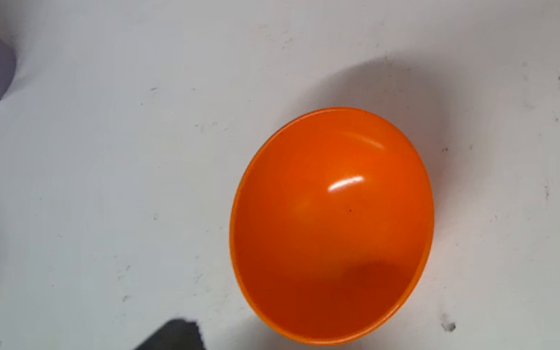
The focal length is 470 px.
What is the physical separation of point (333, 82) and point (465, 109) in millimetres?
97

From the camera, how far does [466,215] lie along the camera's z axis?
280mm

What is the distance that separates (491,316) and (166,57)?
0.296m

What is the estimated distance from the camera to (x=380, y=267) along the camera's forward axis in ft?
0.929

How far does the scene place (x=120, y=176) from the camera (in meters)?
0.399

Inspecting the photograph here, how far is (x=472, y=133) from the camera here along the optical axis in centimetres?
28.5

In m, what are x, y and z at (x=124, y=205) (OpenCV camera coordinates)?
(-0.101, 0.016, 0.393)

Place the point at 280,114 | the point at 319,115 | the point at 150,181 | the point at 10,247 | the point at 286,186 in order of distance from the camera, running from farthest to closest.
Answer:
1. the point at 10,247
2. the point at 150,181
3. the point at 280,114
4. the point at 286,186
5. the point at 319,115

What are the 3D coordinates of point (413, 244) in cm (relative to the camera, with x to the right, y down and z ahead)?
(7.2, 3.6, 25.6)

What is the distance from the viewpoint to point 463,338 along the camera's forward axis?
10.75 inches

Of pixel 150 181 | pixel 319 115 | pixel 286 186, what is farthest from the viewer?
pixel 150 181

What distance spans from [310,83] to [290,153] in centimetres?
7.3

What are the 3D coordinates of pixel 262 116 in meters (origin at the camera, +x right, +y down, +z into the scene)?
(-0.010, -0.040, 0.356)

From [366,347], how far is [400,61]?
0.555 feet

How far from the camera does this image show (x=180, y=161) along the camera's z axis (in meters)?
0.379

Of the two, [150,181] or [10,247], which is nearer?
[150,181]

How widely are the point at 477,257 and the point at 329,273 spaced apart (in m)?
0.088

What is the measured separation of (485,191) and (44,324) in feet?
1.009

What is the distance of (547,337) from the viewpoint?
0.252 metres

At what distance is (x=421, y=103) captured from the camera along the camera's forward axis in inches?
11.94

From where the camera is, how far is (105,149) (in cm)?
40.9

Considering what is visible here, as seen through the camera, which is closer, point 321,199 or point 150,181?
point 321,199

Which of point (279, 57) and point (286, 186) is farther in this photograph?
point (279, 57)
